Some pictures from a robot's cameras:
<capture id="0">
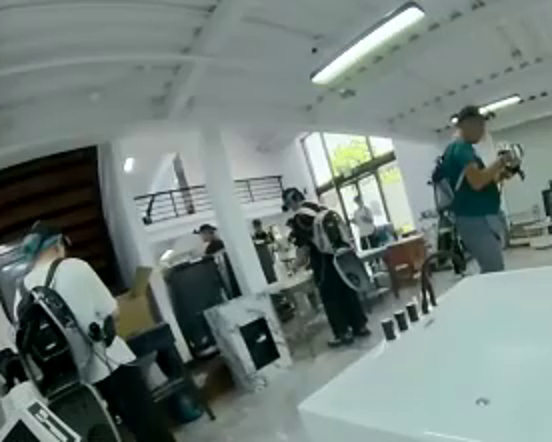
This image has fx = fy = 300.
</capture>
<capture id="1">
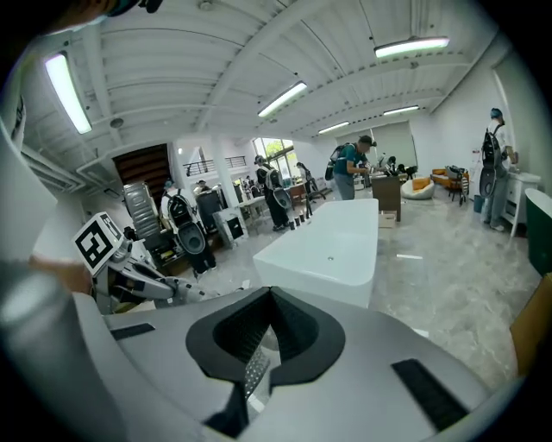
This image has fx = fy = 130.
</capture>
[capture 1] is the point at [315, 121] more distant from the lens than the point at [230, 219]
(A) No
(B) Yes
(B)
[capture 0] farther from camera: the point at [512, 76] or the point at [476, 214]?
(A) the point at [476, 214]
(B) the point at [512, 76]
(B)
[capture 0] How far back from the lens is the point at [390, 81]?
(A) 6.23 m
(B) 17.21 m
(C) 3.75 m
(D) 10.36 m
(C)
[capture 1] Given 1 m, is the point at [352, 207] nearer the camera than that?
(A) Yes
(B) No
(B)
